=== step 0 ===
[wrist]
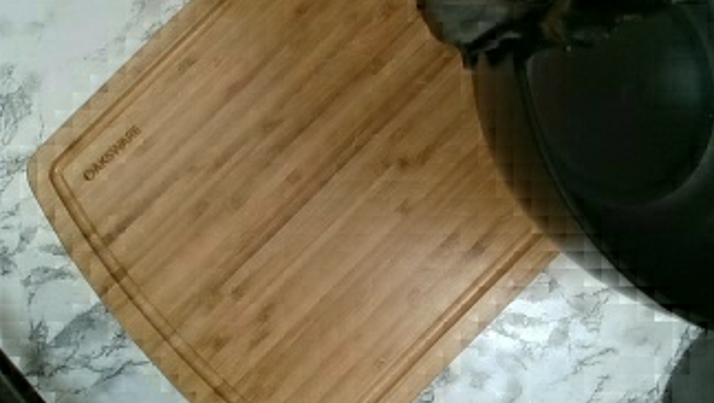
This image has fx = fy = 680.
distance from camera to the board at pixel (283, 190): 45.0 cm
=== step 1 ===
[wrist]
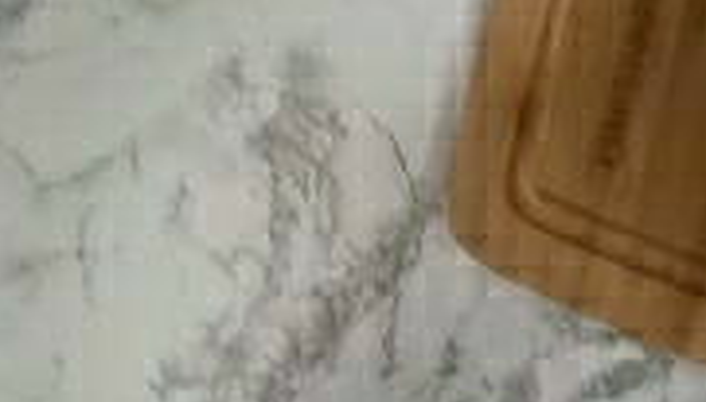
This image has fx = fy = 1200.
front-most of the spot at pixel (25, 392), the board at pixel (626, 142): the board at pixel (626, 142)
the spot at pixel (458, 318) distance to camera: 32.7 cm
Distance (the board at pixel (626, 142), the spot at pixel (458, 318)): 6.8 cm
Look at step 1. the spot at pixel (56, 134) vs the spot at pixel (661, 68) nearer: the spot at pixel (661, 68)
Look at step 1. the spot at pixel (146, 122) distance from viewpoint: 36.3 cm
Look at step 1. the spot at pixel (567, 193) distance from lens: 30.1 cm
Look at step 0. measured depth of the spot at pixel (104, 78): 49.5 cm
